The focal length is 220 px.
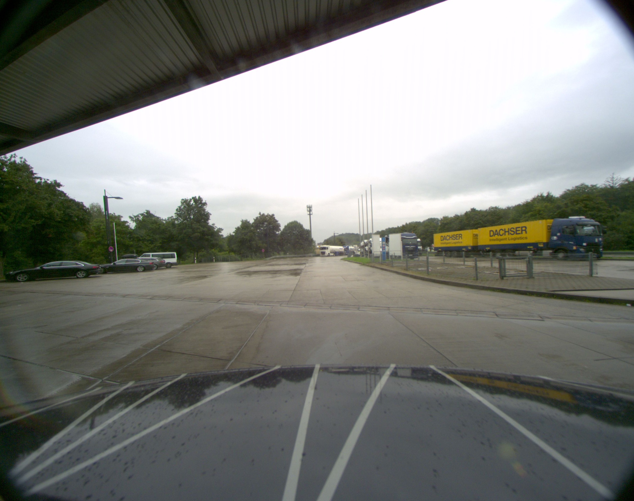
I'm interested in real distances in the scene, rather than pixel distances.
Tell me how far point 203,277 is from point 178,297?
8.04 metres

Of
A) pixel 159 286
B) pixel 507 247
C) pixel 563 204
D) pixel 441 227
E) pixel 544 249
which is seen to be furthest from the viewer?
pixel 441 227

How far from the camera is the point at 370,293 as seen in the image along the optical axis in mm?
8490

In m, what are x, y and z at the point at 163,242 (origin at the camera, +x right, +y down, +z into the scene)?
(-28.99, -2.05, 41.73)

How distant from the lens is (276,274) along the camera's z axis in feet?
54.5

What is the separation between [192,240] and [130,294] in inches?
1378

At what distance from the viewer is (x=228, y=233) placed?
58070 millimetres

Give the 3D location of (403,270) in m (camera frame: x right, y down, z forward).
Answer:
(5.59, 1.13, 14.51)

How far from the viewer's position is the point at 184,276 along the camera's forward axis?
17.5 m

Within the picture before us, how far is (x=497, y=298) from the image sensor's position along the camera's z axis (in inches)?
277

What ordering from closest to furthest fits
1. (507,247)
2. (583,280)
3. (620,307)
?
(620,307), (583,280), (507,247)

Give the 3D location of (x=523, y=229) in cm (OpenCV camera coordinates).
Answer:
(2188, -249, 2378)

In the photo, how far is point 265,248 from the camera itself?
56915mm

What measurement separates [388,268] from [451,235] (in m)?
23.5

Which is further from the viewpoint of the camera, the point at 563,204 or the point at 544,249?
the point at 563,204

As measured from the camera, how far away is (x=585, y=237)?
63.1 ft

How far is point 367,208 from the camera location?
31.5 m

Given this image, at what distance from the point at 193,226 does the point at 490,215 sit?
5971cm

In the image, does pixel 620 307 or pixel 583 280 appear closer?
pixel 620 307

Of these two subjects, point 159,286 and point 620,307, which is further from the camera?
point 159,286

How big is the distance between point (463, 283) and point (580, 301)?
3.47 metres

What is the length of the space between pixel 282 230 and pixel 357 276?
55.5 m

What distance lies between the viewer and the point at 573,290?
7.13 meters
